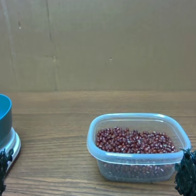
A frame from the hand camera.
Give me the fingertip distance to the scale at column 14, row 148. Roughly is fine.
Answer: around 30 cm
Robot, how far forward along the gripper's axis is the tub at column 140, row 165 from your fingertips? Roughly is fine.
Answer: around 12 cm
From what the wrist cam shows, up or down to be dead-on the tub at column 140, row 165?
Answer: down
Give the lateral move that would center the gripper on the beans at column 134, row 140. Roughly is fine.
Answer: right by 7 cm
The tub at column 140, row 165 right of the gripper?
Answer: yes
